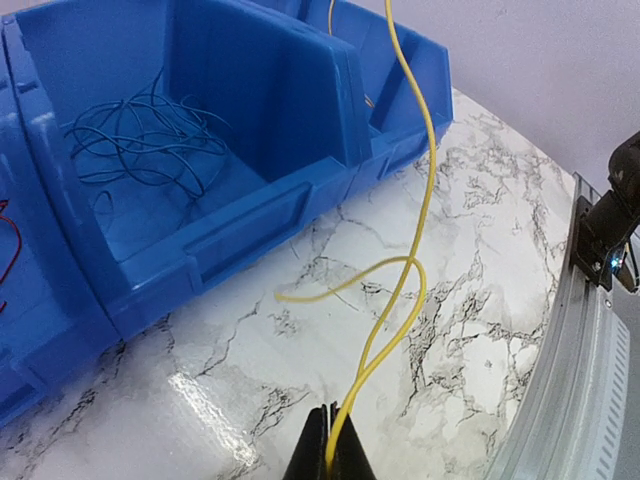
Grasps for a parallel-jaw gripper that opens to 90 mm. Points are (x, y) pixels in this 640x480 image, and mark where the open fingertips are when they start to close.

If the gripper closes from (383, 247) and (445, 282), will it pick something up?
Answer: Yes

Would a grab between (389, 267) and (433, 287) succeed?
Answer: Yes

